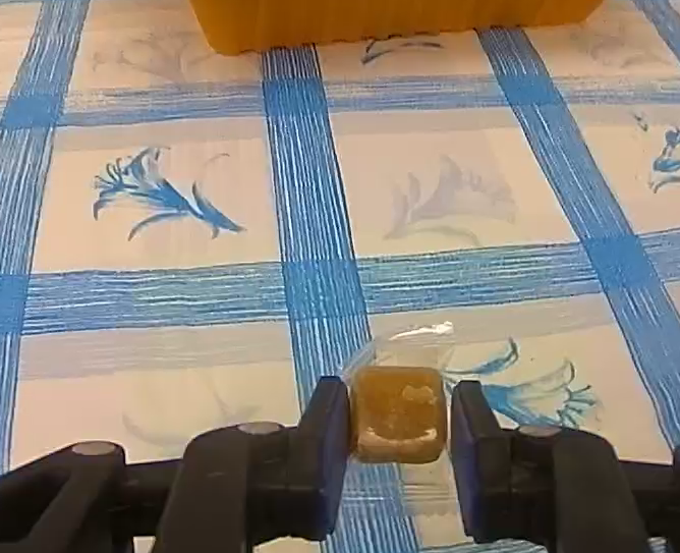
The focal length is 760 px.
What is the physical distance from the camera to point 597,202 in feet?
0.996

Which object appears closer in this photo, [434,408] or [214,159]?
[434,408]

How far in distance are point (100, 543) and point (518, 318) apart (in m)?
0.200

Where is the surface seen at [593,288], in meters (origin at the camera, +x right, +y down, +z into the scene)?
(0.094, 0.005, 0.272)

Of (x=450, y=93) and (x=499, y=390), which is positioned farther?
(x=450, y=93)

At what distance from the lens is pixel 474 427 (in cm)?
11.5

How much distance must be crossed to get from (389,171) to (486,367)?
0.098m

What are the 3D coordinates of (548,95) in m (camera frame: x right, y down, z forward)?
(0.100, -0.087, 0.349)

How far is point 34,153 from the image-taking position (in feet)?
0.985

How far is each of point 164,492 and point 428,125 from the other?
0.259 metres

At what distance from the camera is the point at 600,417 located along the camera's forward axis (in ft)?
0.774

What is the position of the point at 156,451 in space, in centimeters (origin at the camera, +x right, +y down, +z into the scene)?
(-5.6, 5.3, 22.1)

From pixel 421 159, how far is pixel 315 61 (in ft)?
0.269

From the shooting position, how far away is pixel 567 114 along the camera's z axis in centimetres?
34.0

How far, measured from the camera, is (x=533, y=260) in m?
0.279

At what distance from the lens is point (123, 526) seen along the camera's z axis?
0.093 metres

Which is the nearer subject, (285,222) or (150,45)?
(285,222)

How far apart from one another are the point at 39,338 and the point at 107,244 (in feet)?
0.154

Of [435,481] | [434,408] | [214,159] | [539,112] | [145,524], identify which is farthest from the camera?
[539,112]

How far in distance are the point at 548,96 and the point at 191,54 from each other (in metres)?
0.174

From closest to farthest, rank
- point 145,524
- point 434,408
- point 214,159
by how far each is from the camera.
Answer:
1. point 145,524
2. point 434,408
3. point 214,159

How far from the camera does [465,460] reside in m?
0.109

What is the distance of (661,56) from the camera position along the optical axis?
0.381 metres
